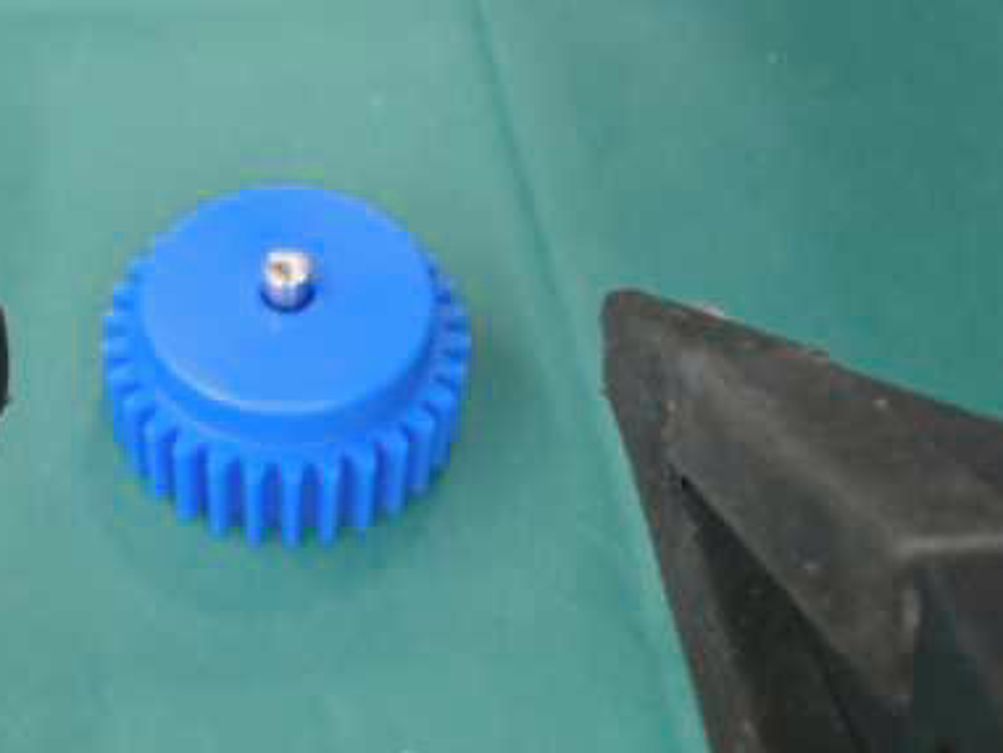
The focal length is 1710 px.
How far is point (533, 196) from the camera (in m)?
0.477
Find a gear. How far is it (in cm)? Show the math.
Position in the image: (285, 362)
Edge pixels: (103, 367), (467, 367)
Size in the image = 467 − 103 = 364 px
True size ≈ 8.7 cm
Depth = focal length × true size / size in the image = 1710 × 8.7 / 364 = 40.9 cm
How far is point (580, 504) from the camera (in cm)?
41.4
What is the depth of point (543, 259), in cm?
46.3
